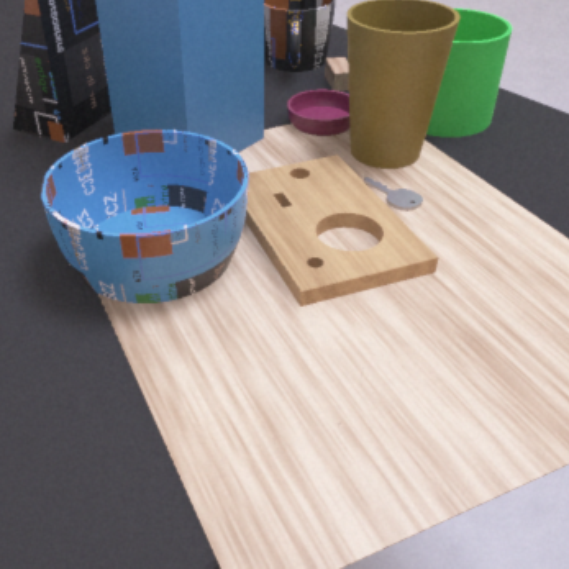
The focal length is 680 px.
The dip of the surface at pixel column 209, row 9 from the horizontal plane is 90 deg.
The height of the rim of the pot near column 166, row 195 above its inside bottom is 5.3 centimeters.
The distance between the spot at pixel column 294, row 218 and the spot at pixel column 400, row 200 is 8.4 centimeters.
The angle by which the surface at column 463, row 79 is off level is 90 deg.
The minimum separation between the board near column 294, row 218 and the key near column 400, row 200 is 0.9 centimeters.
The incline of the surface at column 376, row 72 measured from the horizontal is 84 deg.
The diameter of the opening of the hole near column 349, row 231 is 4.3 centimeters.
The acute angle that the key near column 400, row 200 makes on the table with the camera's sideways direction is 49 deg.
